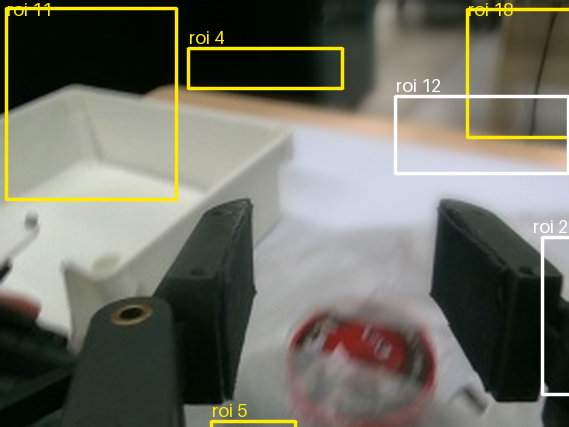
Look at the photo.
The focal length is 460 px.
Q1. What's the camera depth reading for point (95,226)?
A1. 0.434 m

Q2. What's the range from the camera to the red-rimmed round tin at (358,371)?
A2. 0.186 m

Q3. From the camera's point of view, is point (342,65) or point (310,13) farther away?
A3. Point (342,65)

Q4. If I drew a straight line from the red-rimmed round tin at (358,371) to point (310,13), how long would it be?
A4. 1.500 m

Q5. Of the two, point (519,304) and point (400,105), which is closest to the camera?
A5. Point (519,304)

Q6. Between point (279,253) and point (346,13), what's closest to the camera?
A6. Point (279,253)

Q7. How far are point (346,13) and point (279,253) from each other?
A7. 1.615 m

